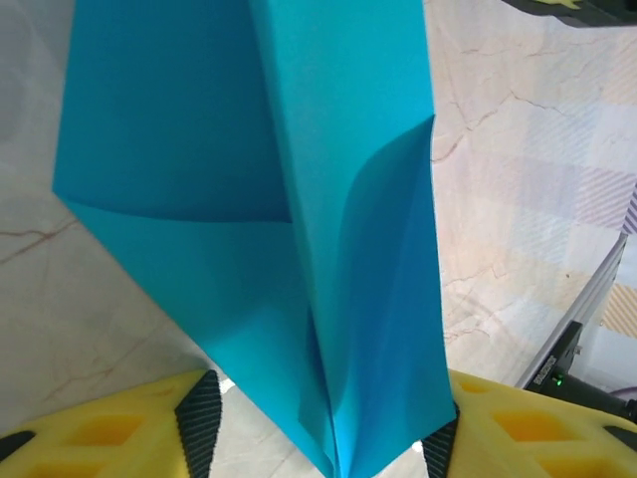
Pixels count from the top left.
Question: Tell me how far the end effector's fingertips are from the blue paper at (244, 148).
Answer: around 58 millimetres

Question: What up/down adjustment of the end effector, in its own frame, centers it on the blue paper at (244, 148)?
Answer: up by 56 millimetres

